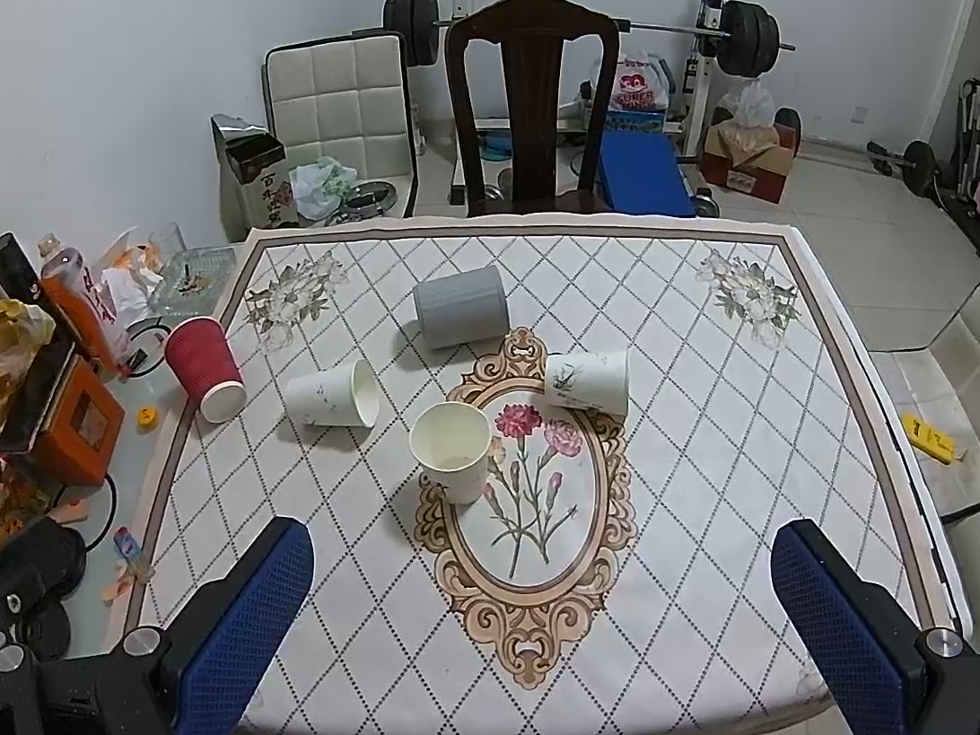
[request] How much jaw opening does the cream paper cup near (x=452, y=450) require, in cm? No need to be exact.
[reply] 7
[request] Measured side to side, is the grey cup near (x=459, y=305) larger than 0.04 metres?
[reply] yep
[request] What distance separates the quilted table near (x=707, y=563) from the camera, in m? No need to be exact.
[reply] 0.49
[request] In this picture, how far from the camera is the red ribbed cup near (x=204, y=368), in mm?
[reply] 547
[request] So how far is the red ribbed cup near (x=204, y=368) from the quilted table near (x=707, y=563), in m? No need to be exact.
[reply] 0.58
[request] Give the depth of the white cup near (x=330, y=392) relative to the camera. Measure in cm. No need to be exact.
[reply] 54
